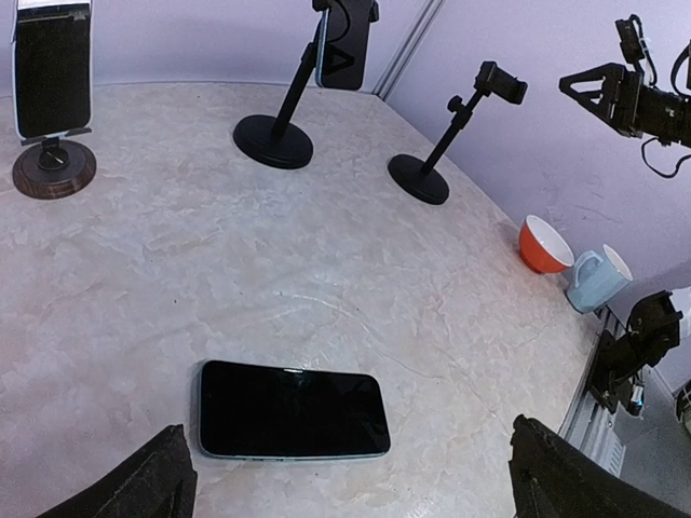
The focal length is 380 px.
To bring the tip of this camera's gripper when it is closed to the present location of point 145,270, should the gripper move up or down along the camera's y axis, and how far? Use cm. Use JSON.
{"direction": "up", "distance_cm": 4.2}

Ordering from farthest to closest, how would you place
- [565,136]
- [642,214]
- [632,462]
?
[565,136]
[642,214]
[632,462]

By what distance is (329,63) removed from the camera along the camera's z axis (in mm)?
364

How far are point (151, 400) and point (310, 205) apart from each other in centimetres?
28.7

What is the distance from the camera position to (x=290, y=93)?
17.50 inches

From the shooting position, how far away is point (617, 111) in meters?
0.33

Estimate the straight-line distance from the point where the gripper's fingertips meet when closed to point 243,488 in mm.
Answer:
167

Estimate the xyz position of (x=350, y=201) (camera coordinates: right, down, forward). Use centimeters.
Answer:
(0.5, -7.5, 48.9)

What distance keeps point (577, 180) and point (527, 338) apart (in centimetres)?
40.3

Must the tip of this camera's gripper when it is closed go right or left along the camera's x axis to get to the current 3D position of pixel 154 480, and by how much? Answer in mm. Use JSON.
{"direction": "left", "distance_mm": 47}

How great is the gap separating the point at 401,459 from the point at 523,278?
1.313ft

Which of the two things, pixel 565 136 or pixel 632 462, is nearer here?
pixel 632 462

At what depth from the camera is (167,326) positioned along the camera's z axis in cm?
26.5

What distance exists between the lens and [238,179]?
418mm

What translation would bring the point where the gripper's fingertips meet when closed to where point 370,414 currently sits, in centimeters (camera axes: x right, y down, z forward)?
(1.8, 7.2, 19.0)

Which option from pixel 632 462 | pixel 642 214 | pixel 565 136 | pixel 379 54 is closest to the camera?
pixel 632 462

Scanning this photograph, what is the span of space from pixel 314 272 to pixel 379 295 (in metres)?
0.07

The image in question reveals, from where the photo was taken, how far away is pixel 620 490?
5.2 centimetres

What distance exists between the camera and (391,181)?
1.892 feet

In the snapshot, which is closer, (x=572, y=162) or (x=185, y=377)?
(x=185, y=377)

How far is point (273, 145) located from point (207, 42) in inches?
9.84

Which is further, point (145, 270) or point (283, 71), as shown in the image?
point (283, 71)

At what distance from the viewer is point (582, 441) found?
0.37m

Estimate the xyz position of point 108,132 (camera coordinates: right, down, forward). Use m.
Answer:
(-0.280, -0.150, 0.371)

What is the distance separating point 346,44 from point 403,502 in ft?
1.43

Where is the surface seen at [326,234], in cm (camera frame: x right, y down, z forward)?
(-2.2, -2.8, 42.1)

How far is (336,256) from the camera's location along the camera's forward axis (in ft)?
1.33
